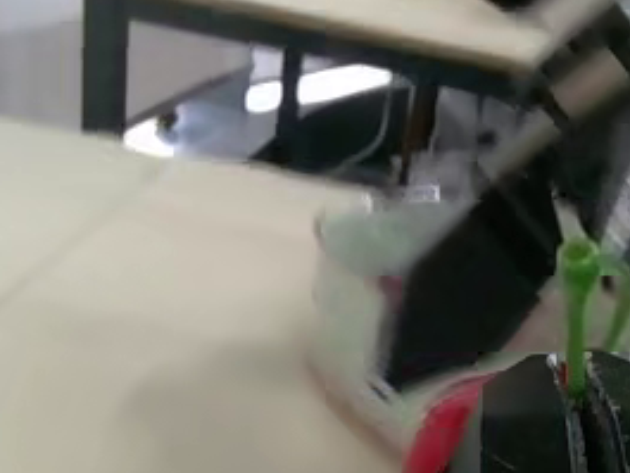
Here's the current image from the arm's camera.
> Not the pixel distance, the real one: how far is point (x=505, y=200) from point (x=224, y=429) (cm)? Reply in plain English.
21.6 centimeters or so.
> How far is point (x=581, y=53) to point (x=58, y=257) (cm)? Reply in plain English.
Just about 39.5 centimeters.
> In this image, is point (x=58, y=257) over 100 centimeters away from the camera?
Nope
